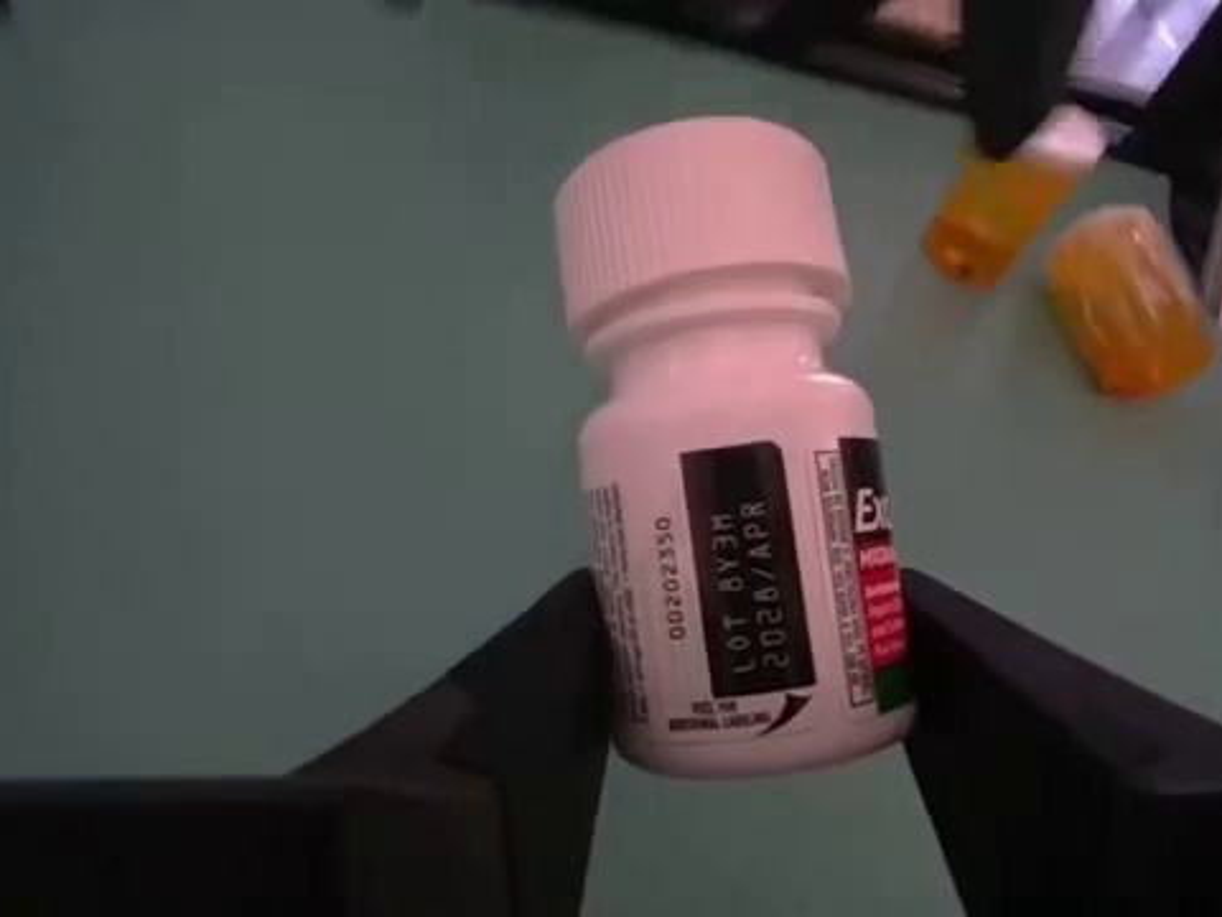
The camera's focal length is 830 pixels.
What is the camera-frame offset (left/right, up/down, forward/back) of the white cap located at (696, 199) relative to the bottle located at (729, 447)?
A. 0cm to the left, 3cm down, 0cm forward
B. 0cm to the left, 3cm up, 0cm forward
B.

Does the bottle located at (729, 447) measure under 1.9cm across?
A. Yes
B. No
B.

